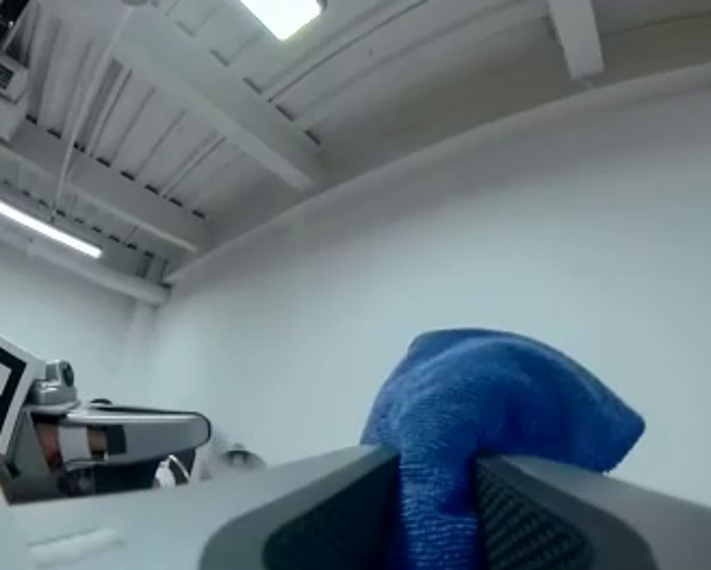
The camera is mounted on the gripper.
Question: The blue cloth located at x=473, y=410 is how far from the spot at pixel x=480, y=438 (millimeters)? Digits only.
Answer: 10

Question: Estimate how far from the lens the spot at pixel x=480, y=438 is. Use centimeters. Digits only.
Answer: 9.4

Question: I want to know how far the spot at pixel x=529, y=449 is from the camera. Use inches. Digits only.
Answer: 3.8

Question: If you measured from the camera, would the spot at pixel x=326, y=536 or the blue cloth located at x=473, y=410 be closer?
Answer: spot at pixel x=326, y=536

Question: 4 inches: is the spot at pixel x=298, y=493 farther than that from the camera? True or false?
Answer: false

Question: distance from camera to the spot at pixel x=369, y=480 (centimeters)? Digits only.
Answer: 8.5

